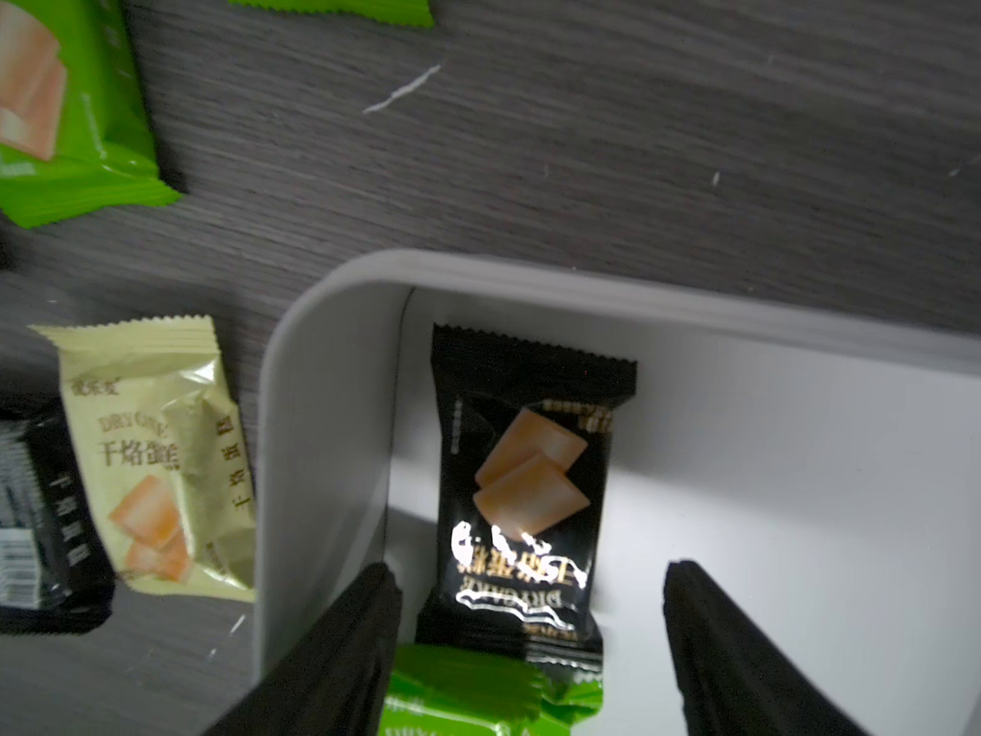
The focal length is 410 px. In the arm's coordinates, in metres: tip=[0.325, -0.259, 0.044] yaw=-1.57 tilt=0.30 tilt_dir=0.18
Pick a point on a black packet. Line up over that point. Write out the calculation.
Black packet: pixel (522, 485)
Going straight down, the gripper lands at: (520, 552)
Gap right in the picture ≈ 0.001 m
Gap up in the picture ≈ 0.018 m
Picture right, in the arm's axes = (cos(yaw), sin(yaw)) = (cos(-1.57), sin(-1.57)) = (0.001, -1.000)
Picture up, in the arm's axes = (-sin(yaw), cos(yaw)) = (1.000, 0.001)
Move = gap right × picture right + gap up × picture up = 0.001 × (0.001, -1.000) + 0.018 × (1.000, 0.001) = (0.018, -0.001) m
New position = tip + move = (0.325, -0.259) + (0.018, -0.001) = (0.343, -0.260) m
Length of the move = √(0.018² + (-0.001)²) = 0.018 m
Lined up to begin with (within 0.02 m)? 0.018 < 0.02, so yes
